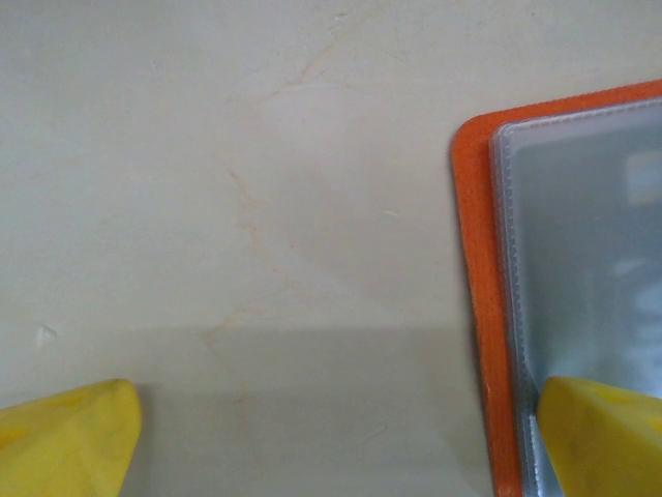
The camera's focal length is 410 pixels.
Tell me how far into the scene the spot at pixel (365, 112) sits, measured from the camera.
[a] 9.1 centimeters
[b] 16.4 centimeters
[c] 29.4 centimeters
[a] 9.1 centimeters
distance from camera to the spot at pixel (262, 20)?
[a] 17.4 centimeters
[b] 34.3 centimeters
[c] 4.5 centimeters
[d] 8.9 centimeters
[d] 8.9 centimeters
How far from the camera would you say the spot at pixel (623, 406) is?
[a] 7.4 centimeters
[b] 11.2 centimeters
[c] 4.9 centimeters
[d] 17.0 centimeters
[a] 7.4 centimeters
